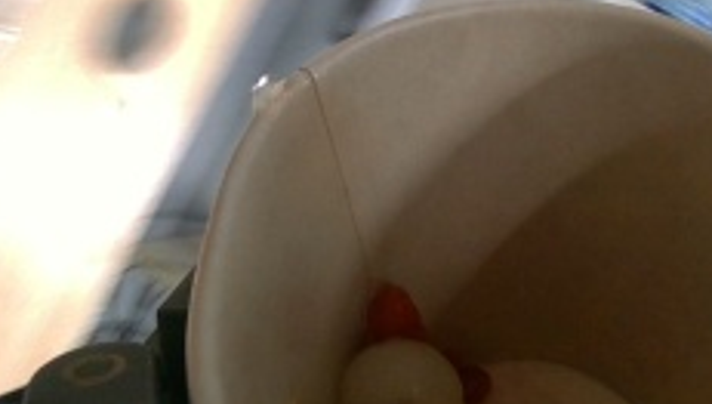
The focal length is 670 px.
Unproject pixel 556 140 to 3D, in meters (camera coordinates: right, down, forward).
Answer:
(0.034, -0.010, 0.109)

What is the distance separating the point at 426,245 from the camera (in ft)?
0.412

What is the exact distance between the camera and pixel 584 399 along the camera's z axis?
14.2 centimetres

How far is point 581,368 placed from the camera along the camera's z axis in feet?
0.483

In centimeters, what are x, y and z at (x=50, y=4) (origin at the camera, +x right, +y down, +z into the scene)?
(-13.5, -8.9, 32.3)

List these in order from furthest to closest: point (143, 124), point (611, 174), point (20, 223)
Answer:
1. point (143, 124)
2. point (20, 223)
3. point (611, 174)

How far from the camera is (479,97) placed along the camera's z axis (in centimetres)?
10.2

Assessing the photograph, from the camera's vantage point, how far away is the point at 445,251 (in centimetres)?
12.9

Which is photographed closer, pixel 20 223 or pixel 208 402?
pixel 208 402

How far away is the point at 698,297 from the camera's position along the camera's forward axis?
10.2cm

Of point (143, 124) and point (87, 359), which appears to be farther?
point (143, 124)

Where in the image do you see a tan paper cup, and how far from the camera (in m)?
[565, 285], 0.134 m

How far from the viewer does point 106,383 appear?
7.0 cm

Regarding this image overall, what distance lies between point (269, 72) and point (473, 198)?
171.3 cm

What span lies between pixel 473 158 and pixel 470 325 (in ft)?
0.162

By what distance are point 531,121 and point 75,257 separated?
396 mm

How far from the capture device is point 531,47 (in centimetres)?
9.5
